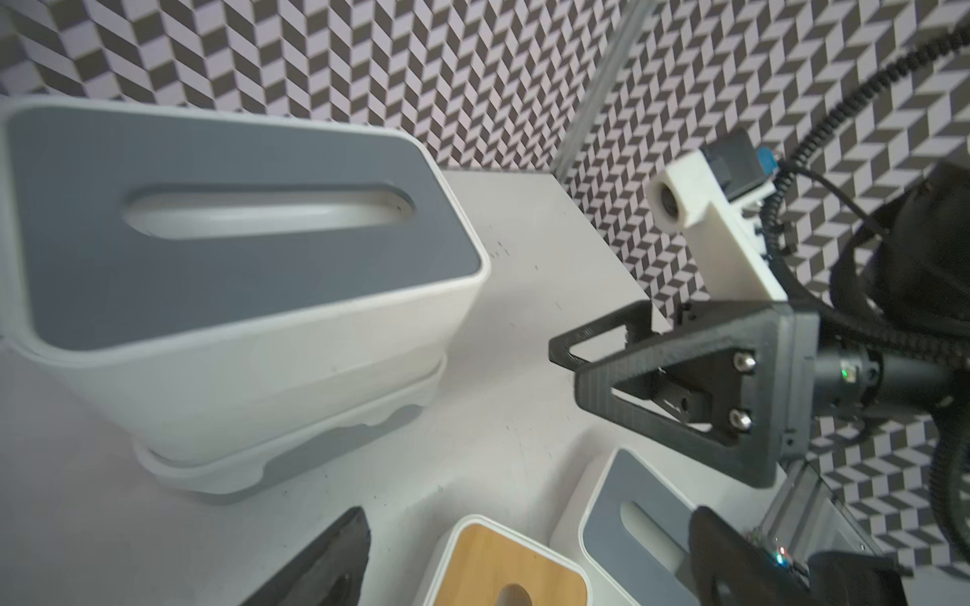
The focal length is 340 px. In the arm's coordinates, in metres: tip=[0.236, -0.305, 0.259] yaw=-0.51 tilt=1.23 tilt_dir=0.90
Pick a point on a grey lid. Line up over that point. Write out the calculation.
Grey lid: pixel (119, 287)
Going straight down, the gripper lands at: (381, 594)
Error right in the picture ≈ -0.141 m
Error up in the picture ≈ 0.067 m
Picture right, in the arm's axes = (cos(yaw), sin(yaw)) = (cos(-0.51), sin(-0.51)) = (0.873, -0.488)
Picture up, in the arm's axes = (-sin(yaw), cos(yaw)) = (0.488, 0.873)
Move = error right * picture right + error up * picture up = -0.141 * (0.873, -0.488) + 0.067 * (0.488, 0.873) = (-0.090, 0.127) m
Target = tip + move = (0.236, -0.305) + (-0.090, 0.127) = (0.146, -0.178) m
Distance to move = sqrt((-0.090)^2 + 0.127^2) = 0.156 m
Already lined up (within 0.02 m)? 0.156 >= 0.02, so no
